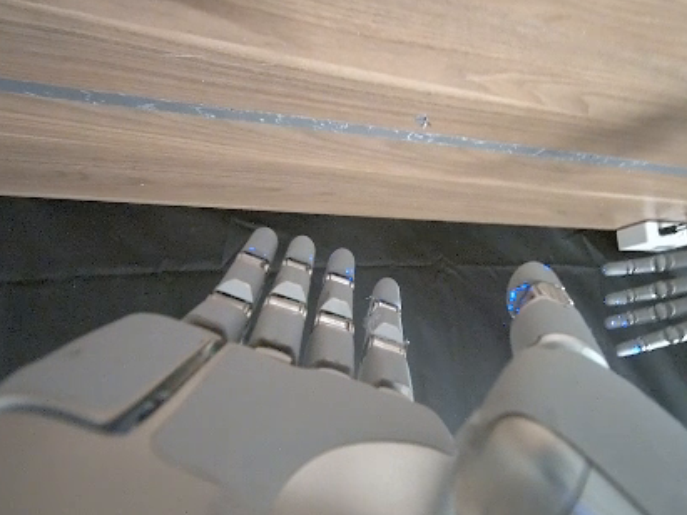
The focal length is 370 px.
What is the distance between the camera and point <671, 270>?
0.397m

Camera-to-point <381, 229> range?
0.703m

what's the gap in depth from point <413, 144> to point <167, 199>
0.125m

Depth to point <228, 265>, please.
0.607m

What is the distance between point <167, 199> and point <671, 270>, measured point to point?
0.651m

farther from camera: point <674, 19> or point <209, 122>?
point <209, 122>

